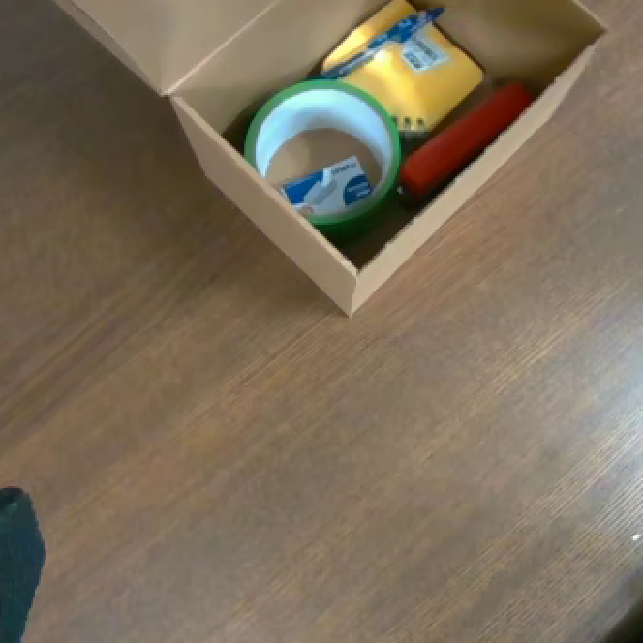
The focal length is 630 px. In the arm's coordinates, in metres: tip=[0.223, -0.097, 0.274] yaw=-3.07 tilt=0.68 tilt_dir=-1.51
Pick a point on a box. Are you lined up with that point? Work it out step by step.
Box: at (221, 20)
Where the gripper would land if it went straight down: (345, 459)
Gap right in the picture ≈ -0.067 m
Gap up in the picture ≈ 0.224 m
Picture right, in the arm's axes = (cos(yaw), sin(yaw)) = (cos(-3.07), sin(-3.07)) = (-0.997, -0.072)
Picture up, in the arm's axes = (-sin(yaw), cos(yaw)) = (0.072, -0.997)
Move = gap right * picture right + gap up * picture up = -0.067 * (-0.997, -0.072) + 0.224 * (0.072, -0.997) = (0.083, -0.219) m
Goal = tip + move = (0.223, -0.097) + (0.083, -0.219) = (0.306, -0.316) m
Length of the move = sqrt(0.083^2 + (-0.219)^2) = 0.234 m
Lined up (within 0.02 m)? 0.234 >= 0.02, so no
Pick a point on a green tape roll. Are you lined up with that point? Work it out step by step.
Green tape roll: at (324, 103)
Where the gripper would land if it went straight down: (345, 459)
Gap right in the picture ≈ -0.016 m
Gap up in the picture ≈ 0.213 m
Picture right, in the arm's axes = (cos(yaw), sin(yaw)) = (cos(-3.07), sin(-3.07)) = (-0.997, -0.072)
Picture up, in the arm's axes = (-sin(yaw), cos(yaw)) = (0.072, -0.997)
Move = gap right * picture right + gap up * picture up = -0.016 * (-0.997, -0.072) + 0.213 * (0.072, -0.997) = (0.031, -0.211) m
Goal = tip + move = (0.223, -0.097) + (0.031, -0.211) = (0.254, -0.308) m
Length of the move = sqrt(0.031^2 + (-0.211)^2) = 0.213 m
Lined up (within 0.02 m)? 0.213 >= 0.02, so no
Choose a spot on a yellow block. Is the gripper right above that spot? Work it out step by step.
Yellow block: at (423, 74)
Where the gripper would land if it went straight down: (345, 459)
Gap right in the picture ≈ 0.048 m
Gap up in the picture ≈ 0.243 m
Picture right, in the arm's axes = (cos(yaw), sin(yaw)) = (cos(-3.07), sin(-3.07)) = (-0.997, -0.072)
Picture up, in the arm's axes = (-sin(yaw), cos(yaw)) = (0.072, -0.997)
Move = gap right * picture right + gap up * picture up = 0.048 * (-0.997, -0.072) + 0.243 * (0.072, -0.997) = (-0.030, -0.246) m
Goal = tip + move = (0.223, -0.097) + (-0.030, -0.246) = (0.193, -0.343) m
Length of the move = sqrt((-0.030)^2 + (-0.246)^2) = 0.248 m
Lined up (within 0.02 m)? 0.248 >= 0.02, so no
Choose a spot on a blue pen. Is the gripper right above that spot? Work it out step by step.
Blue pen: at (415, 22)
Where the gripper would land if it went straight down: (345, 459)
Gap right in the picture ≈ 0.042 m
Gap up in the picture ≈ 0.276 m
Picture right, in the arm's axes = (cos(yaw), sin(yaw)) = (cos(-3.07), sin(-3.07)) = (-0.997, -0.072)
Picture up, in the arm's axes = (-sin(yaw), cos(yaw)) = (0.072, -0.997)
Move = gap right * picture right + gap up * picture up = 0.042 * (-0.997, -0.072) + 0.276 * (0.072, -0.997) = (-0.022, -0.278) m
Goal = tip + move = (0.223, -0.097) + (-0.022, -0.278) = (0.201, -0.375) m
Length of the move = sqrt((-0.022)^2 + (-0.278)^2) = 0.279 m
Lined up (within 0.02 m)? 0.279 >= 0.02, so no
